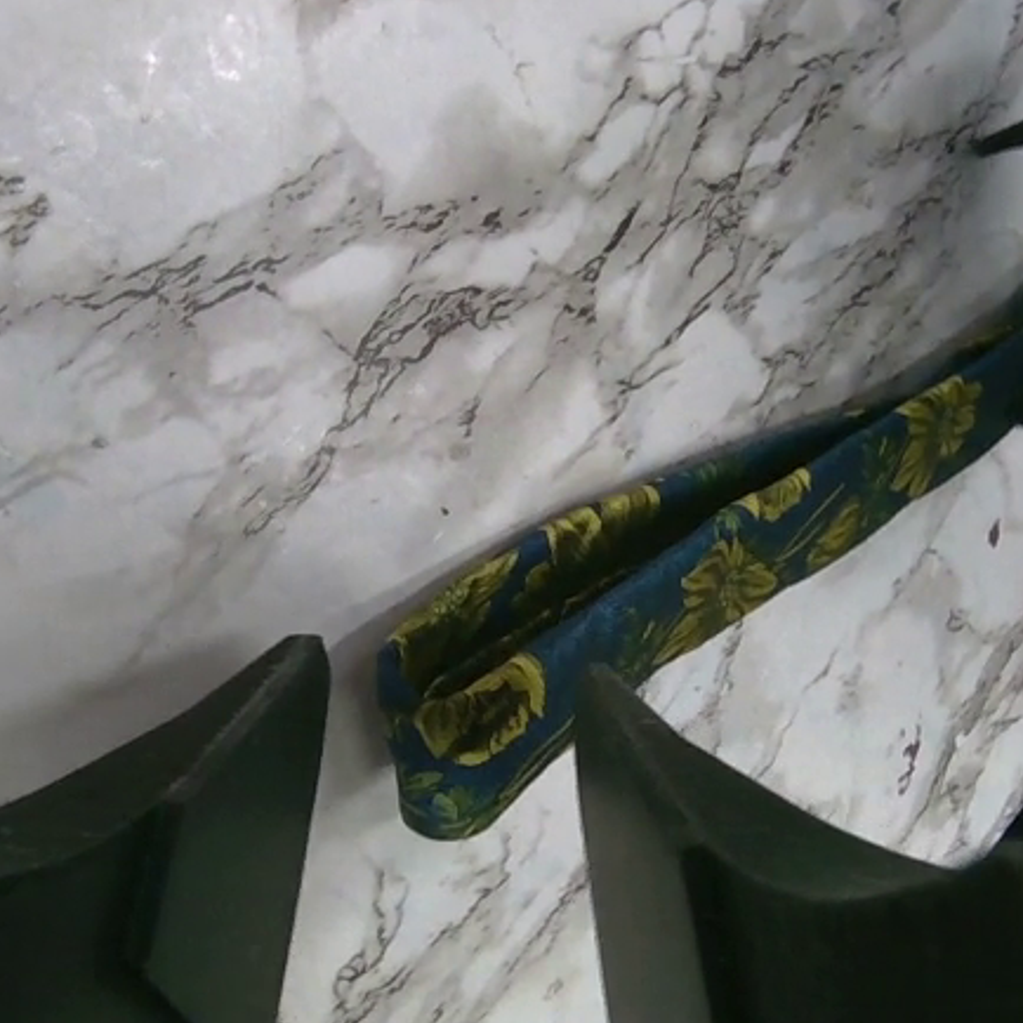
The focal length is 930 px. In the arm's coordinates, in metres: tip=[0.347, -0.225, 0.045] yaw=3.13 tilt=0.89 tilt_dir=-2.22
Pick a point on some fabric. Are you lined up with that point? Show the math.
Fabric: pixel (630, 581)
Going straight down, the gripper lands at: (368, 653)
Gap right in the picture ≈ 0.054 m
Gap up in the picture ≈ 0.008 m
Picture right, in the arm's axes = (cos(yaw), sin(yaw)) = (cos(3.13), sin(3.13)) = (-1.000, 0.012)
Picture up, in the arm's axes = (-sin(yaw), cos(yaw)) = (-0.012, -1.000)
Move = gap right × picture right + gap up × picture up = 0.054 × (-1.000, 0.012) + 0.008 × (-0.012, -1.000) = (-0.054, -0.007) m
New position = tip + move = (0.347, -0.225) + (-0.054, -0.007) = (0.293, -0.232) m
Length of the move = √((-0.054)² + (-0.007)²) = 0.054 m
Lined up (within 0.02 m)? 0.054 ≥ 0.02, so no
